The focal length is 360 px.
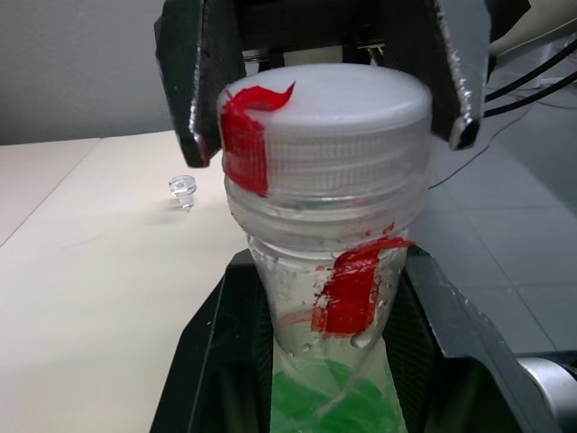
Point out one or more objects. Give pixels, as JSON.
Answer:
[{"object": "white ribbed screw cap", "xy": [325, 117]}]

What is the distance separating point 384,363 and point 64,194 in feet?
1.57

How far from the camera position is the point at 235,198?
0.06 m

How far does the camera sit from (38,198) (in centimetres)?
44.5

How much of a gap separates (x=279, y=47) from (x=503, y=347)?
0.10 metres

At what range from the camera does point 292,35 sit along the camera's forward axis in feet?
0.34

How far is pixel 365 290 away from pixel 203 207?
0.35 metres

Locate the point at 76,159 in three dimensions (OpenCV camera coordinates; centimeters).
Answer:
(-31.8, -8.5, 53.5)

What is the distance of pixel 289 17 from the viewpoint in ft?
0.31

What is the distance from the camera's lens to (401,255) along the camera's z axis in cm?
6.2

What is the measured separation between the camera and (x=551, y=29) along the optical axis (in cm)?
21.1

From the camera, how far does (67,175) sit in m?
0.49

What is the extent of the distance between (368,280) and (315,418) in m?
0.05

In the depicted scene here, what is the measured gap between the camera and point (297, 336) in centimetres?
6.9

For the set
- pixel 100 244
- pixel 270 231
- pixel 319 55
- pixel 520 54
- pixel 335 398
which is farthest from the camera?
pixel 100 244

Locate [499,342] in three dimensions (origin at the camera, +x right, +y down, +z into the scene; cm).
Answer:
(3.4, 2.0, 5.7)

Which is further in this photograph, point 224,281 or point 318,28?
point 318,28

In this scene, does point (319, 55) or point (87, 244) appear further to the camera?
point (87, 244)
